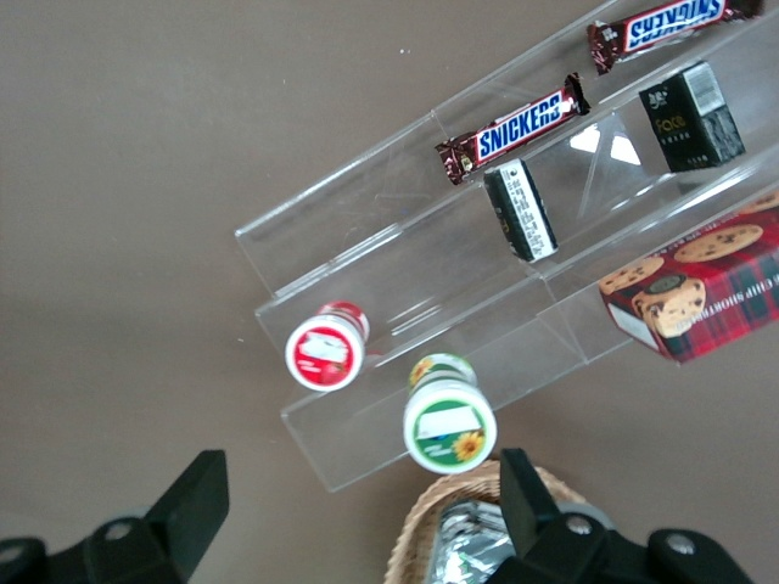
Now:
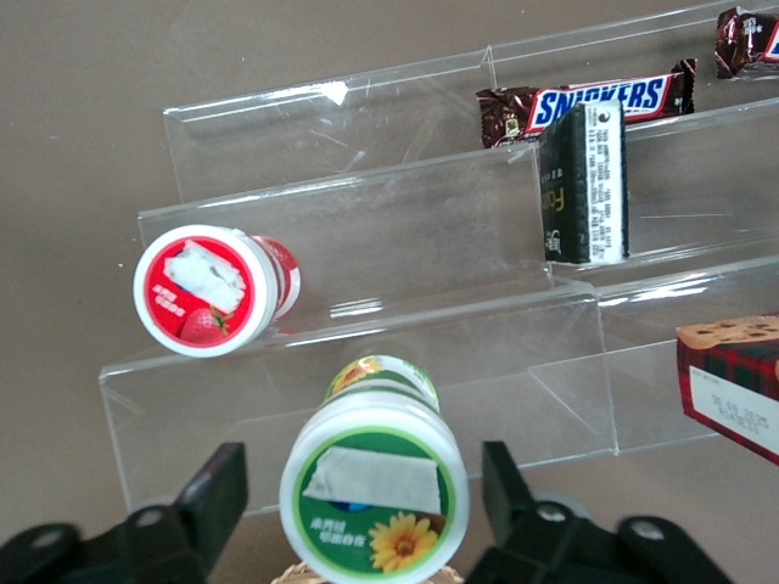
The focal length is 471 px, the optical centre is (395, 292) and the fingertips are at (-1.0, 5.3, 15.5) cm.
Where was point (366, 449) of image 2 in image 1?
[437, 410]
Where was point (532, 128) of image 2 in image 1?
[480, 160]
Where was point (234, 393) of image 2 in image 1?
[358, 401]
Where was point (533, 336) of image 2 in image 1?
[514, 314]
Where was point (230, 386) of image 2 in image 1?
[354, 398]
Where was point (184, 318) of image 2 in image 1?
[320, 372]
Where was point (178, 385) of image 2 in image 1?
[326, 406]
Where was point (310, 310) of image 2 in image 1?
[380, 334]
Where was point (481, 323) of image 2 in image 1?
[481, 317]
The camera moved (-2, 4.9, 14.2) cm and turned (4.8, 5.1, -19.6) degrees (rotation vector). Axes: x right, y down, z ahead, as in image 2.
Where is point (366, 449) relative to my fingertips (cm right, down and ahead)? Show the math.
Match in image 1: (437, 410)
Lens distortion: small
With the camera's turn undone = (437, 410) rotated by (-4.8, -5.1, 19.6) degrees = (346, 453)
Parallax in x = 346 - 366 = -20 px
Pixels from centre = 346 - 395 = -49 px
Depth = (focal length · move right - pixels from centre · move ahead) / parallax = (471 · (-2) - (-49) · 14.2) / (-20) = (-942 - (-695.8)) / (-20) = -246.2 / (-20) = 12.3 cm
Right of the camera = (x - centre x) · depth / focal length = (366 - 395) · 12.3 / 471 = -0.8 cm
Down from the camera = (y - centre y) · depth / focal length = (449 - 292) · 12.3 / 471 = 4.1 cm
Offset = (right, down, depth) - fingertips = (-0.8, 4.1, 12.3) - (-1.0, 5.3, 15.5) = (0.2, -1.2, -3.2) cm
Between the fingers? maybe
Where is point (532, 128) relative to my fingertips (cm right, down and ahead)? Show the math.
Match in image 1: (480, 160)
Lens distortion: small
With the camera's turn undone = (480, 160) rotated by (-4.8, -5.1, 19.6) degrees = (468, 230)
Parallax in y = 230 - 128 = 102 px
Pixels from centre = 230 - 292 = -62 px
Depth = (focal length · move down - pixels from centre · move ahead) / parallax = (471 · 4.9 - (-62) · 14.2) / 102 = (2307.9 - (-880.4)) / 102 = 3188.3 / 102 = 31.3 cm
Right of the camera = (x - centre x) · depth / focal length = (532 - 395) · 31.3 / 471 = 9.1 cm
Down from the camera = (y - centre y) · depth / focal length = (128 - 292) · 31.3 / 471 = -10.9 cm
Offset = (right, down, depth) - fingertips = (9.1, -10.9, 31.3) - (-1.0, 5.3, 15.5) = (10.1, -16.2, 15.8) cm
Between the fingers? no
